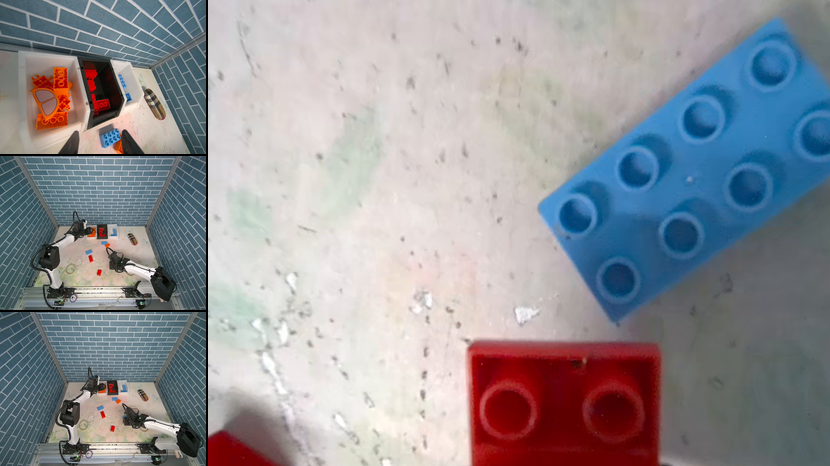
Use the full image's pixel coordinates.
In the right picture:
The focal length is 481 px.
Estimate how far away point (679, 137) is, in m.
0.104
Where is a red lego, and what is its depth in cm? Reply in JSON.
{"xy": [562, 420], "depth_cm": 7.5}
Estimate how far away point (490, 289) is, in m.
0.137
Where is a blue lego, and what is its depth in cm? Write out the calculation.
Location: (705, 171)
Edge pixels: (655, 111), (744, 236)
Span in pixels = √((744 - 655)² + (236 - 111)²) = 153 px
Real span ≈ 3.1 cm
Depth = focal length · real span / span in pixels = 481 · 3.1 / 153 = 9.7 cm
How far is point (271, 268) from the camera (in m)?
0.154
